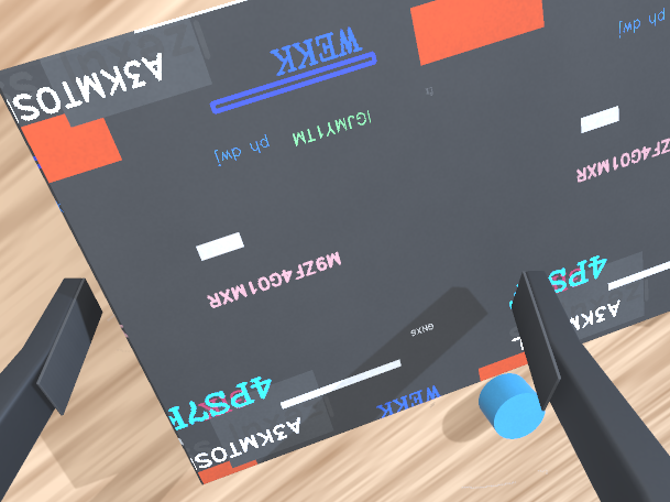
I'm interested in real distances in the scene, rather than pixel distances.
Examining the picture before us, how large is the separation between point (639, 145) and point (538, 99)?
32 mm

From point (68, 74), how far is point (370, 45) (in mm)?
59

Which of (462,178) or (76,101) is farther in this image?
(462,178)

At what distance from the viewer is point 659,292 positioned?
155mm

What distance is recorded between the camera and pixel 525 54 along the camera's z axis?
120mm

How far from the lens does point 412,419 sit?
202 millimetres

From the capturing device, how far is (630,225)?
0.472 feet

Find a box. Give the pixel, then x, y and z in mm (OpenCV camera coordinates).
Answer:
(362,192), at (6, -13, 124)

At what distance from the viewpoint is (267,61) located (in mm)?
109

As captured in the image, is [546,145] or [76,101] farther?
[546,145]

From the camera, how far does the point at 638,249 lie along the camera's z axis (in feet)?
0.484

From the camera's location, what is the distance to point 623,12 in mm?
122

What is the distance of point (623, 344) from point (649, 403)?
3.7cm

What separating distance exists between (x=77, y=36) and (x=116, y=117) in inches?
1.64

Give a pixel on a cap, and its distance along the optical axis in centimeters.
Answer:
(511, 406), 19.3 centimeters

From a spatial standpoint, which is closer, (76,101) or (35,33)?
(76,101)

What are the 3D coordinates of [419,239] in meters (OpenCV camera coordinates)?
(0.021, -0.003, 0.132)

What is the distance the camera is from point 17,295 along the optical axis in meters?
0.153

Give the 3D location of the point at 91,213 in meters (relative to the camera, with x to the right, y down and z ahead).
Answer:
(-0.051, -0.008, 0.113)
